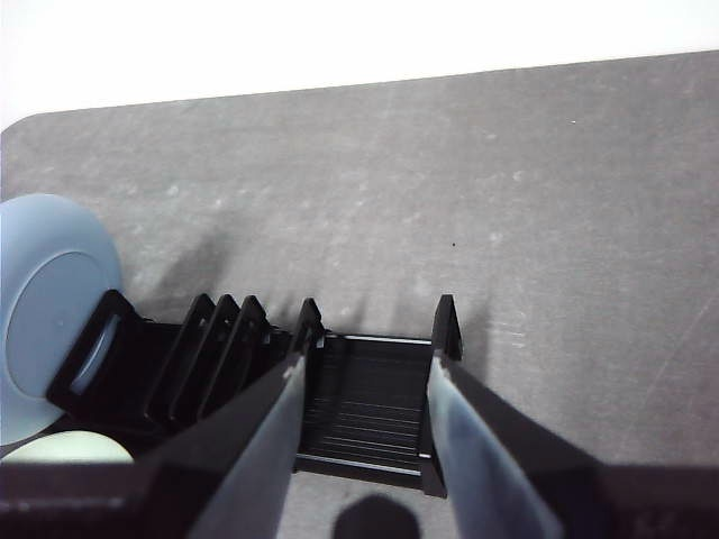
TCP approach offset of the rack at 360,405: 23.0 centimetres
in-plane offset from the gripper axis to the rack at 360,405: left: 0.7 centimetres and down: 17.5 centimetres
